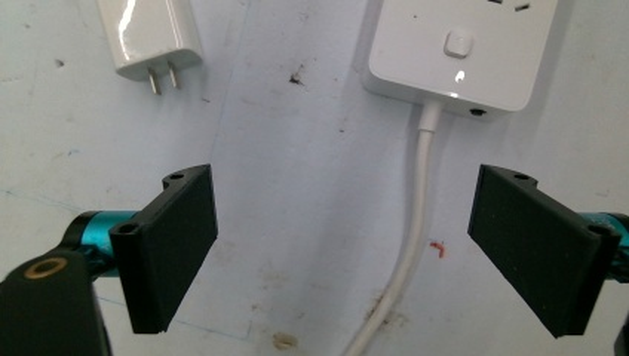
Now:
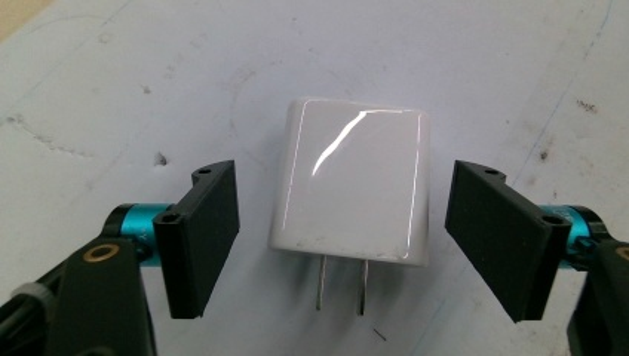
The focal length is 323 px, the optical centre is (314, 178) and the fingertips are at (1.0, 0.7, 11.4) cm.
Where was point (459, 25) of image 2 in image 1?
out of view
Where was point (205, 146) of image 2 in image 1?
[78, 44]
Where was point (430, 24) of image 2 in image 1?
out of view
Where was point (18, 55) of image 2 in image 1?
out of view
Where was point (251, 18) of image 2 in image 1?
out of view
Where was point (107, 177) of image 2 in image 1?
[37, 85]
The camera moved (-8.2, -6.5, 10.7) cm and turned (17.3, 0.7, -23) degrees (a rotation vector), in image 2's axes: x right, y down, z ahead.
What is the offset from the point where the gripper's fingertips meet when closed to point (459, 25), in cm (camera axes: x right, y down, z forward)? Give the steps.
Match in image 1: out of view, so can't triangulate
Depth ≈ 14.5 cm
Right of the camera = (x - centre x) · depth / focal length = (459 - 314) · 14.5 / 323 = 6.5 cm
Down from the camera = (y - centre y) · depth / focal length = (25 - 178) · 14.5 / 323 = -6.9 cm
Offset = (right, down, depth) - fingertips = (6.5, -6.9, 14.5) - (1.0, 0.7, 11.4) = (5.5, -7.6, 3.1) cm
Between the fingers? no
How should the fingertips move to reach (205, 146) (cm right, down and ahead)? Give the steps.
Match in image 1: (78, 44)
Lens distortion: too large to triangulate
Depth ≈ 12.7 cm
Right of the camera = (x - centre x) · depth / focal length = (205 - 314) · 12.7 / 323 = -4.3 cm
Down from the camera = (y - centre y) · depth / focal length = (146 - 178) · 12.7 / 323 = -1.3 cm
Offset = (right, down, depth) - fingertips = (-4.3, -1.3, 12.7) - (1.0, 0.7, 11.4) = (-5.3, -2.0, 1.3) cm
Between the fingers? no
